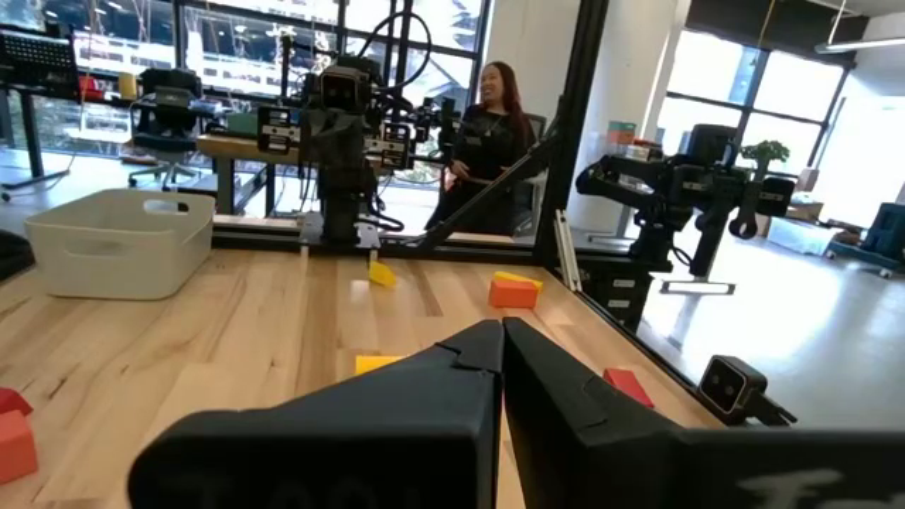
Input: How far do the fingertips need to slide left or right to match up with the red block near 14,402?
Output: 31.5 centimetres to the left.
Input: Find the gripper-frame vertical offset from the pointing axis to the red block near 14,402.
Output: 14.4 centimetres down.
